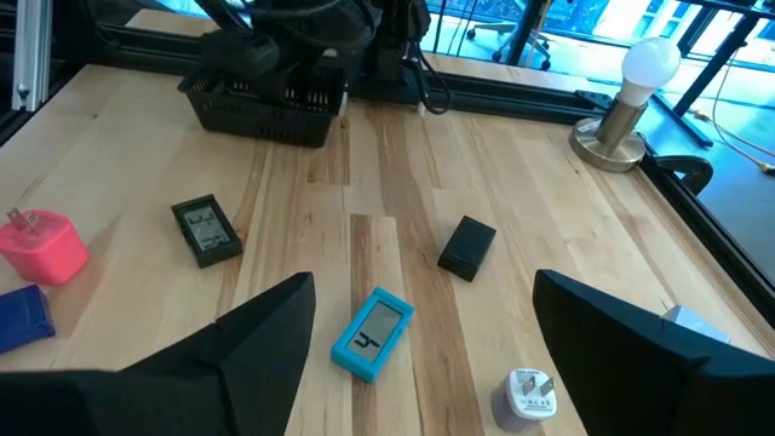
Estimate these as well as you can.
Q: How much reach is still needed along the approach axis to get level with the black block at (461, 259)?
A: 21.4cm from the fingertips.
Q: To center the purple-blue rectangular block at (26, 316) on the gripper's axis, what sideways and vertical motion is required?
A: Move 24.2cm left and 8.8cm down.
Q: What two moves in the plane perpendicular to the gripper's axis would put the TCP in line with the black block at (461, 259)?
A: Shift 4.7cm right and 10.0cm down.
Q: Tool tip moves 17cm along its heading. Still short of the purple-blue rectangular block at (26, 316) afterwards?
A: no
